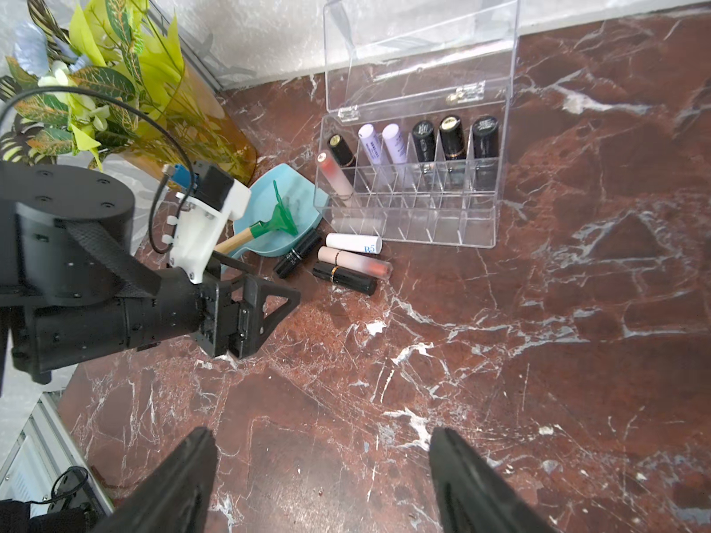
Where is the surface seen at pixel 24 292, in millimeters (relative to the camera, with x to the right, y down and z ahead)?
(-190, 14, 150)

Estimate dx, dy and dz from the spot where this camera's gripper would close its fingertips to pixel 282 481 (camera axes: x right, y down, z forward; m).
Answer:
(-0.066, 0.158, 0.210)

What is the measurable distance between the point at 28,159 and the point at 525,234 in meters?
0.606

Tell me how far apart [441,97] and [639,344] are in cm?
24.0

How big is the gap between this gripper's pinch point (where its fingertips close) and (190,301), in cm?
19.1

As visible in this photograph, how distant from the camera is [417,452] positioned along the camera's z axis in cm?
27.3

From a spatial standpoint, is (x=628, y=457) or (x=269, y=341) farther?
(x=269, y=341)

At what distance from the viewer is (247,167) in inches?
19.63

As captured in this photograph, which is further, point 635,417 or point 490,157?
point 490,157

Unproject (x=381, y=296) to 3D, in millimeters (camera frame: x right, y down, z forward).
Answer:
(26, 32, 338)

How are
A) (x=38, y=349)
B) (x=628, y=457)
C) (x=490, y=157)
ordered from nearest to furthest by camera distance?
(x=38, y=349) → (x=628, y=457) → (x=490, y=157)

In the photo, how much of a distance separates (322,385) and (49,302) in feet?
0.800

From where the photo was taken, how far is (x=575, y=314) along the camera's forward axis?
270 mm

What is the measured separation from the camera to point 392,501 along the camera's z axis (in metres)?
0.266

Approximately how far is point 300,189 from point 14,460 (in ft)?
2.346

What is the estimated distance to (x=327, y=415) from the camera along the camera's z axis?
1.024ft

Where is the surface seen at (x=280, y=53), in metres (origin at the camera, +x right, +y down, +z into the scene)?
(-0.150, -0.388, 0.574)

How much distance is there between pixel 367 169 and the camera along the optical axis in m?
0.352

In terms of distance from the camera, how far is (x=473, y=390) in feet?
0.904

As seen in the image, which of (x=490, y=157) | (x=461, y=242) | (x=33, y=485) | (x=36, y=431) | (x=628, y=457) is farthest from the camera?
(x=36, y=431)

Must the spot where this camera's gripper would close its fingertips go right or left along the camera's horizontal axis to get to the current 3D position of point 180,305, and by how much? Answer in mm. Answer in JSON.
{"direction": "left", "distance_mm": 132}

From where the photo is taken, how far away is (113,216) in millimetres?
155

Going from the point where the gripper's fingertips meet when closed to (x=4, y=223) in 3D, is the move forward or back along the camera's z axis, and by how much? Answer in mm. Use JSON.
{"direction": "forward", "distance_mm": 38}

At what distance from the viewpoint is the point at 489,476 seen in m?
0.075

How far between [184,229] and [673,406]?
37.9cm

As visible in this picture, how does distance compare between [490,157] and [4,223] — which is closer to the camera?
[4,223]

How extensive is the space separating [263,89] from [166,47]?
0.742 feet
